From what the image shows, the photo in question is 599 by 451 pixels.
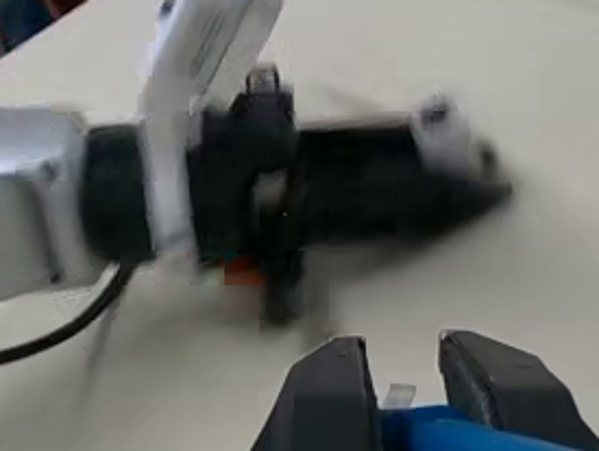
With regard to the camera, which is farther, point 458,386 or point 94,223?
point 94,223

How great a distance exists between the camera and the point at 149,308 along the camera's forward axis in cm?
34.3

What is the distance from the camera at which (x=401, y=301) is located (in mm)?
287

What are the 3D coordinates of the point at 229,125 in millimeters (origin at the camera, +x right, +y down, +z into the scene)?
(-22, -32, 277)

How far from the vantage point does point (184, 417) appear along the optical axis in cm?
29.1

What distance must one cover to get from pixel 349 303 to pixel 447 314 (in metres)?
0.037

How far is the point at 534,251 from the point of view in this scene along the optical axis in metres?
0.279

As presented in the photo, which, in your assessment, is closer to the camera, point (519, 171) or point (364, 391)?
point (364, 391)

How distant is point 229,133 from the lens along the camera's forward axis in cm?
27.7

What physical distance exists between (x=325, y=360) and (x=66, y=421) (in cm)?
25.3

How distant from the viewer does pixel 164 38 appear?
0.258m

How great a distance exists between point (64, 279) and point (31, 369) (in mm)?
70

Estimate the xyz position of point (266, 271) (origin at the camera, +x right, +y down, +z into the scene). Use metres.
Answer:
(-0.011, 0.017, 0.306)

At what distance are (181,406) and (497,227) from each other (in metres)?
0.125

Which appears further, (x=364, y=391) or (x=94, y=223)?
(x=94, y=223)

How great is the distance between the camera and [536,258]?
0.909 ft

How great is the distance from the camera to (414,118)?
11.92 inches

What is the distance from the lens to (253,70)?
0.302 m

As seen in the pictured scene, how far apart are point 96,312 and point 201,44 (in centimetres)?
14.2

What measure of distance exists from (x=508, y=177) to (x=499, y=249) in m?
0.037

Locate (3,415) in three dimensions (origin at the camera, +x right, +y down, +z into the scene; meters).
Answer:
(-0.116, 0.074, 0.334)
